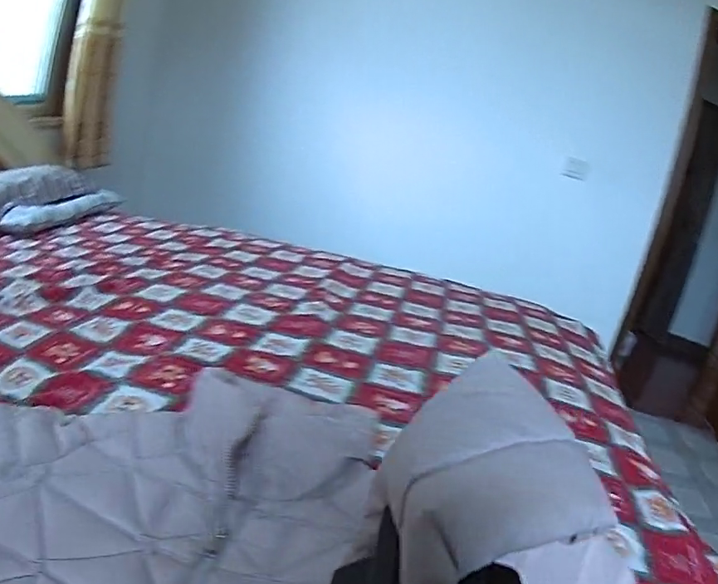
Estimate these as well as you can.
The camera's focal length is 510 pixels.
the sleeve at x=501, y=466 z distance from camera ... 0.10 m
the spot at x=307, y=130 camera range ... 2.26 m
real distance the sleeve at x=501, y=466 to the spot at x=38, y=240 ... 1.41 m
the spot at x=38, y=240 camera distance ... 1.18 m
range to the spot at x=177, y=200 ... 2.46 m
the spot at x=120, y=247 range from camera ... 1.21 m
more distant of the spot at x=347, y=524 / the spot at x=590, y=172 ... the spot at x=590, y=172
